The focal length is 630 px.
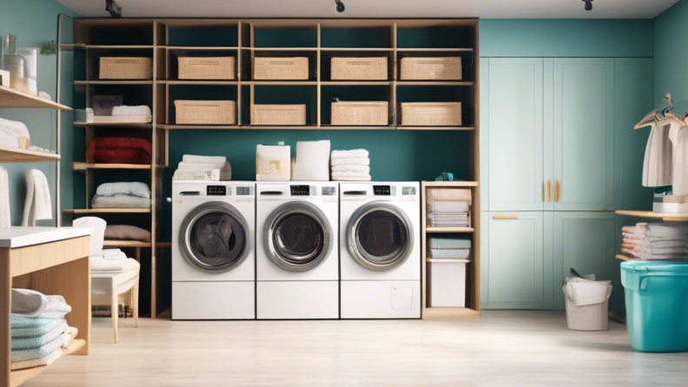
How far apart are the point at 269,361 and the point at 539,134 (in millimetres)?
2894

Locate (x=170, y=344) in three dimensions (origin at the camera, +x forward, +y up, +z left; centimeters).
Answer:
(408, -97, 111)

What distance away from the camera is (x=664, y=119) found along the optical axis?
422 centimetres

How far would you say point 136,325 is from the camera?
4.70m

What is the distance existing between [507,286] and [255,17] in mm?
3026

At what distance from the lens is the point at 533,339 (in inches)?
162

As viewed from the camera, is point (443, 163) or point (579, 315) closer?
point (579, 315)

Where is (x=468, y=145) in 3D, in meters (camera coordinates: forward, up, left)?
(5.43, 0.42, -1.08)

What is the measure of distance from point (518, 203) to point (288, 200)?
6.17ft

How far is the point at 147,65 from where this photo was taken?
5.12 metres

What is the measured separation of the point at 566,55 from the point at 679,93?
3.11ft

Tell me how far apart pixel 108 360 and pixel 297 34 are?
3.06 meters

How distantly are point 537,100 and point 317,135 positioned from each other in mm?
1857

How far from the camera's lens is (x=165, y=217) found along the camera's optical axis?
5451mm

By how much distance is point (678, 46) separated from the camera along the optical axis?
179 inches

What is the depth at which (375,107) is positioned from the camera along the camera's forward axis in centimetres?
508

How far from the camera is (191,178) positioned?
16.2 feet

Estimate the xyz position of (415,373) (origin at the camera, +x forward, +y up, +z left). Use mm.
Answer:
(3312, -954, -380)

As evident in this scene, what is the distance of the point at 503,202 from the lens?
5107 millimetres

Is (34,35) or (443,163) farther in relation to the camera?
(443,163)
